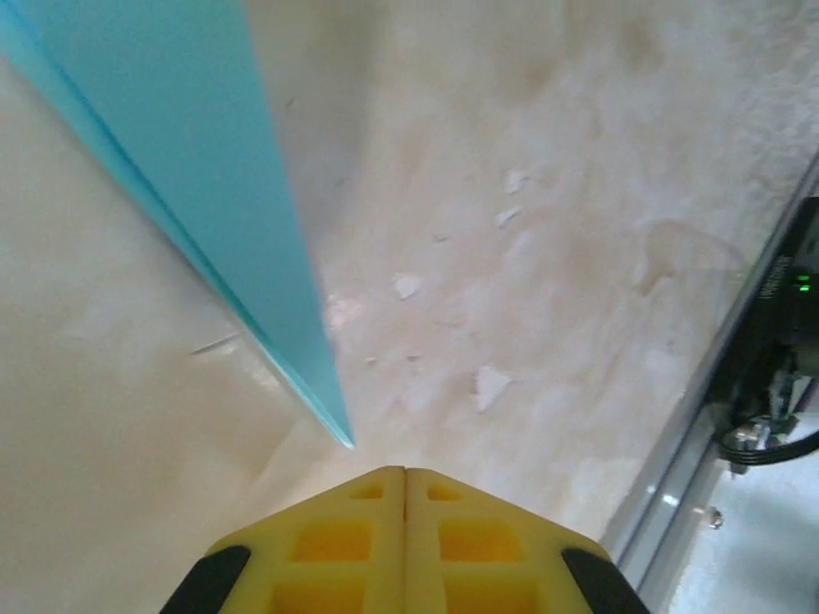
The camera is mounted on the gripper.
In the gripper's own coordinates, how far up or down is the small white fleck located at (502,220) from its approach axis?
1.3 inches up.
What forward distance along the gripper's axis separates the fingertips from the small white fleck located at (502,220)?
Approx. 2.6 inches.
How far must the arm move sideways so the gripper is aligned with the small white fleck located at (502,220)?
1.0 inches to the right.
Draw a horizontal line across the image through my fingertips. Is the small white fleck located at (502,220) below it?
No.
